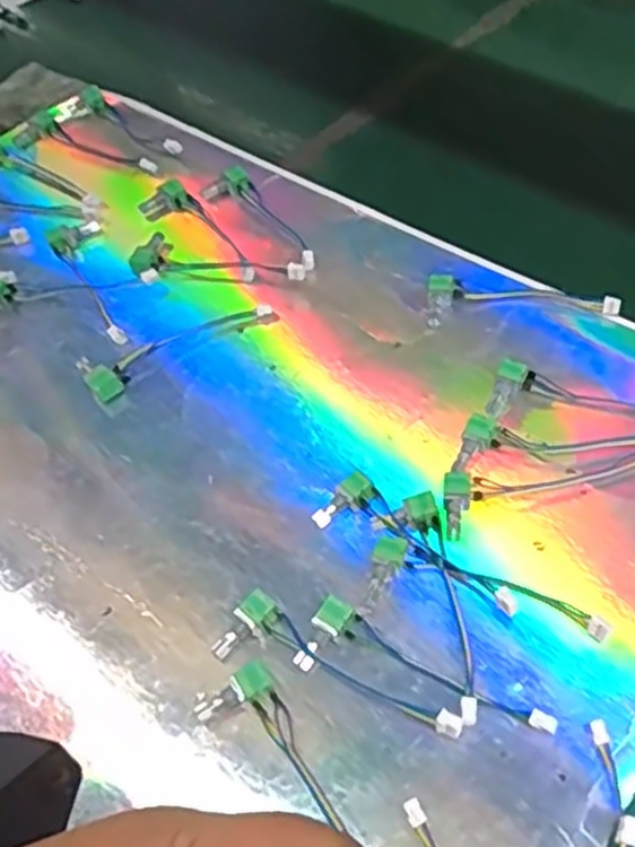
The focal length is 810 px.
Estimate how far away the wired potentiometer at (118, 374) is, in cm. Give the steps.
Edge pixels: (83, 378), (277, 319)
Physical size ≈ 9.8 cm
Apparent size = √((277 − 83)² + (378 − 319)²) = 203 px
Depth = focal length × physical size ÷ apparent size = 810 × 9.8 ÷ 203 = 39.1 cm
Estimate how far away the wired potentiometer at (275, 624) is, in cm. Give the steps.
Edge pixels: (195, 706), (464, 725)
Physical size ≈ 9.5 cm
Apparent size = √((464 − 195)² + (725 − 706)²) = 270 px
Depth = focal length × physical size ÷ apparent size = 810 × 9.5 ÷ 270 = 28.5 cm
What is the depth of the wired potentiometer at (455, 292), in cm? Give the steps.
Edge pixels: (426, 300), (622, 300)
Physical size ≈ 9.6 cm
Apparent size = 622 − 426 = 196 px
Depth = focal length × physical size ÷ apparent size = 810 × 9.6 ÷ 196 = 39.7 cm
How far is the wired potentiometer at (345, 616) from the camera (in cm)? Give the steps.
Edge pixels: (310, 619), (554, 732)
Physical size ≈ 9.3 cm
Apparent size = √((554 − 310)² + (732 − 619)²) = 269 px
Depth = focal length × physical size ÷ apparent size = 810 × 9.3 ÷ 269 = 28.0 cm
